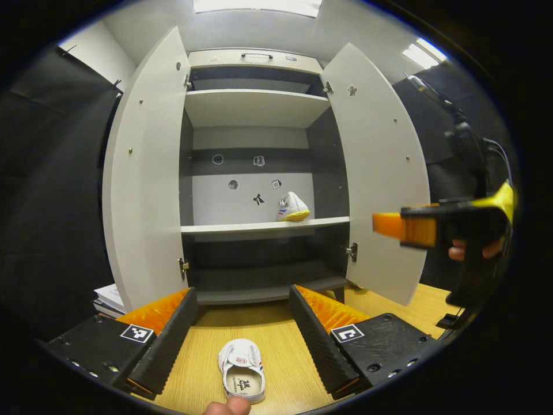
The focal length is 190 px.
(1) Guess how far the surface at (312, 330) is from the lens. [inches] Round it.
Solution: 3 in, roughly.
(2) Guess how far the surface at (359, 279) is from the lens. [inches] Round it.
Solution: 16 in, roughly.
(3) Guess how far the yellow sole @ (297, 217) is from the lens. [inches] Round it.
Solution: 17 in, roughly.
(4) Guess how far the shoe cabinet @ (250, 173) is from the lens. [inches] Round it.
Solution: 27 in, roughly.
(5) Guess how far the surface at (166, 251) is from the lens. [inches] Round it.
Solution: 11 in, roughly.
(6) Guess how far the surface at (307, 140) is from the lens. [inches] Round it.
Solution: 29 in, roughly.
